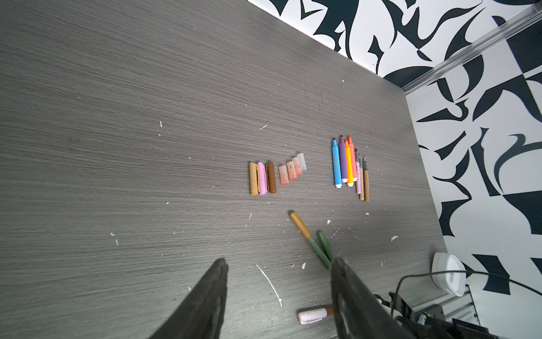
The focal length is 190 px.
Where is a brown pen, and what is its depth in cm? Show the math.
Location: (365, 172)
Opposite edges: (364, 156), (367, 202)
Apparent size = sqrt((367 - 364)**2 + (202 - 156)**2) = 46 px
Real size ~ 12.6 cm
Depth = focal length * real size / apparent size = 190 * 12.6 / 46 = 52.0 cm
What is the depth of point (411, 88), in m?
0.842
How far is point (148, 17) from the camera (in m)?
0.348
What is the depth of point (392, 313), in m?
0.287
